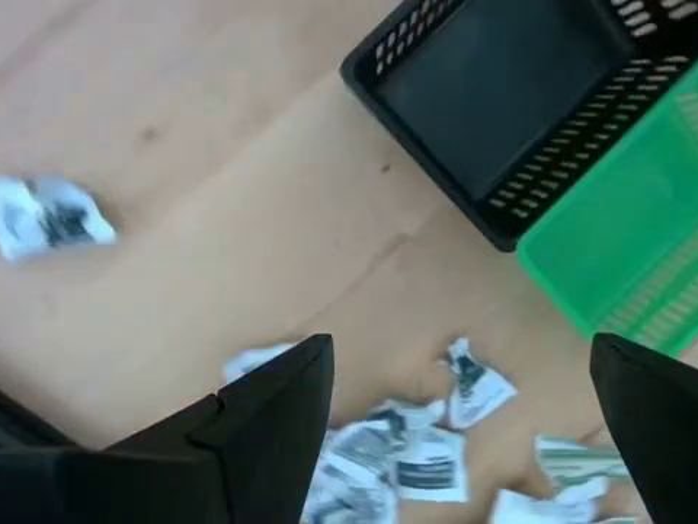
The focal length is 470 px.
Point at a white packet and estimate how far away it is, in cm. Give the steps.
Position in the image: (42, 211)
Endpoints: (42, 178), (55, 248)
Apparent size = sqrt((55 - 42)**2 + (248 - 178)**2) = 71 px
Physical size ~ 3.4 cm
Distance from the camera = focal length * physical size / apparent size = 470 * 3.4 / 71 = 22.5 cm
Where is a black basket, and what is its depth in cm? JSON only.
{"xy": [508, 85], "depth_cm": 25.0}
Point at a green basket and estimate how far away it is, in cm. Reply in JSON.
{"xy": [682, 216], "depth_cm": 29.3}
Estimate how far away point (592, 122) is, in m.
0.241
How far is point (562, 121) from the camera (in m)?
0.260
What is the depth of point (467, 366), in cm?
28.1
